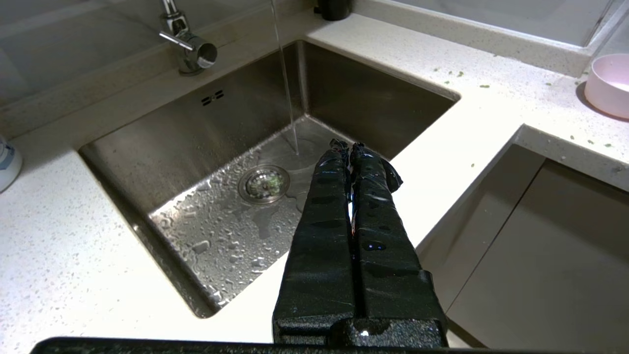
Would you say the sink at (245, 162) sits under 47 cm away from the camera? Return a boolean.
False

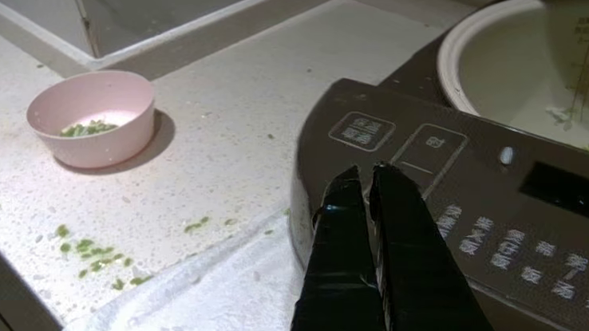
Would you say the rice cooker at (587, 267) sits under 20 cm away from the camera? Return a boolean.
True

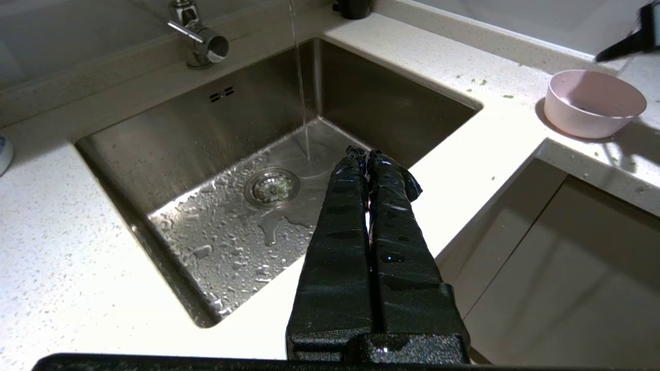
Would you say point (547, 119) sits under 30 cm away from the camera? Return a boolean.
False

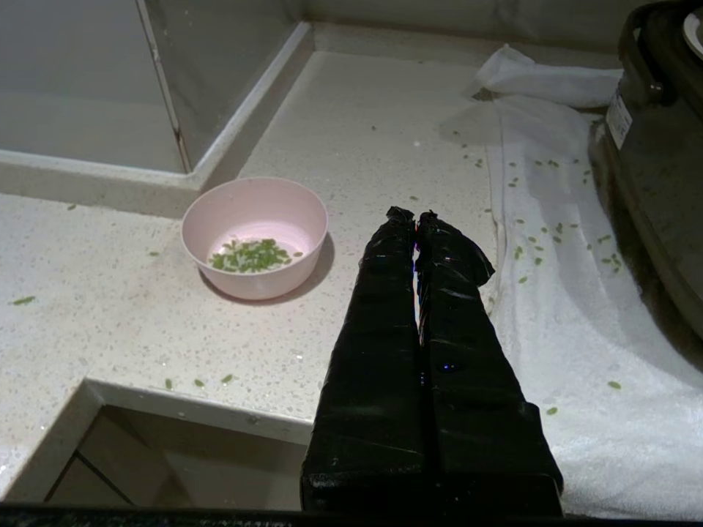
Would you say the bowl at (254, 236) sits under 70 cm away from the camera? Return a boolean.
True

